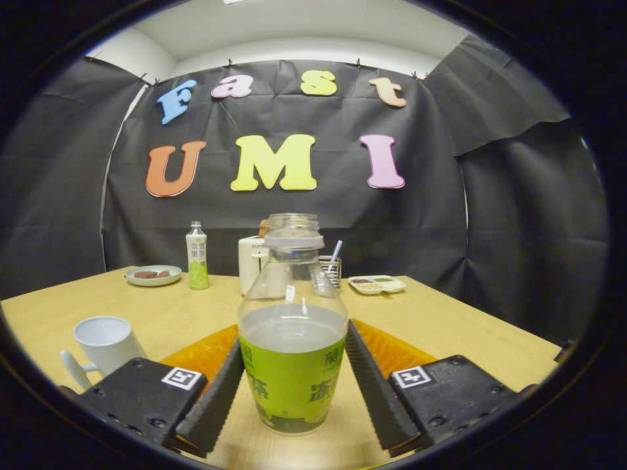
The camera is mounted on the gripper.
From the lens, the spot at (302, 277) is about 10.6 cm away.
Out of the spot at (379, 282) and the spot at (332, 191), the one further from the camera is the spot at (332, 191).
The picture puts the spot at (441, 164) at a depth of 78.6 cm.
